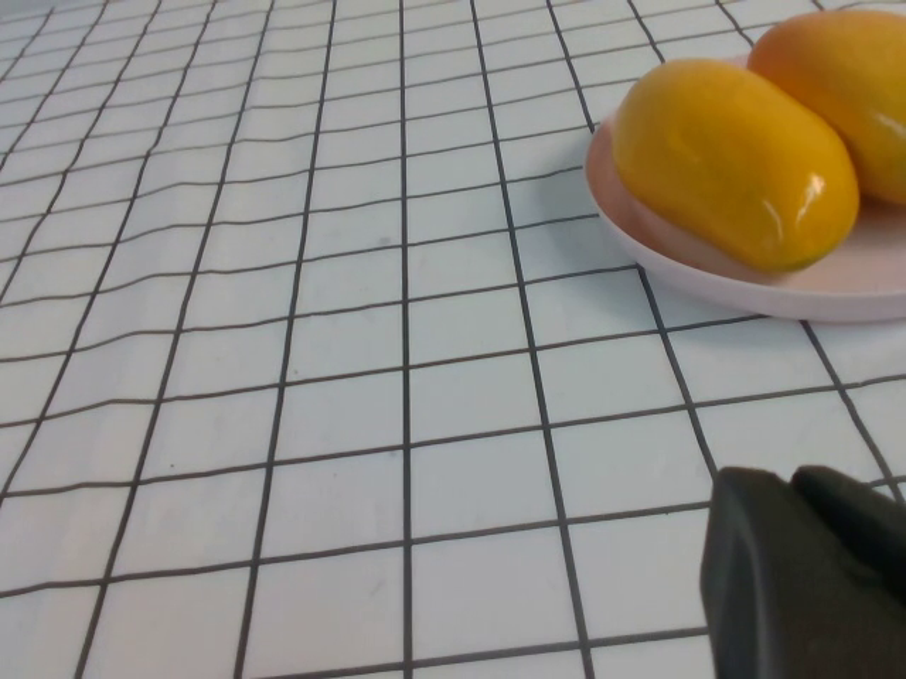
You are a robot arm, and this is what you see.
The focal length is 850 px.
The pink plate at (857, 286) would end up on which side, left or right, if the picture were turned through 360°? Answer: Right
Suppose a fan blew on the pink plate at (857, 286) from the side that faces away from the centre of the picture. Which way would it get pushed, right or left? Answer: Left
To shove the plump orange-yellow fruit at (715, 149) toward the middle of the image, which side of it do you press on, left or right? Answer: Right
